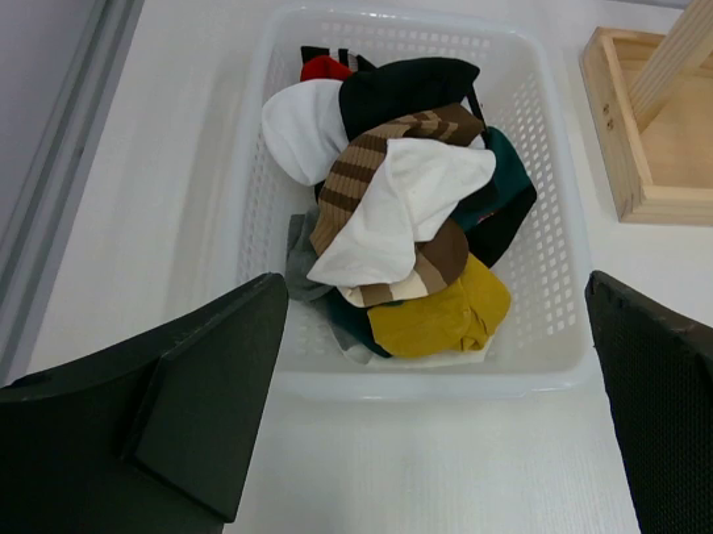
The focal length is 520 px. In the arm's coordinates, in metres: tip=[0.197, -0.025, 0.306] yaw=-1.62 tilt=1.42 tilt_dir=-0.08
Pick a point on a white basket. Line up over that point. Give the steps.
White basket: at (542, 350)
Where the gripper would land: (370, 436)
Gap right in the picture ~ 0.127 m
Gap up in the picture ~ 0.057 m
Picture right, in the arm's axes = (cos(yaw), sin(yaw)) = (cos(-1.62), sin(-1.62)) = (-0.049, -0.999)
Picture up, in the arm's axes = (-sin(yaw), cos(yaw)) = (0.999, -0.049)
Move = gap right * picture right + gap up * picture up = 0.127 * (-0.049, -0.999) + 0.057 * (0.999, -0.049) = (0.051, -0.130) m
New position = tip + move = (0.197, -0.025) + (0.051, -0.130) = (0.248, -0.155) m
Distance to move = sqrt(0.051**2 + (-0.130)**2) = 0.140 m
Lined up already (within 0.02 m)? 0.140 >= 0.02, so no
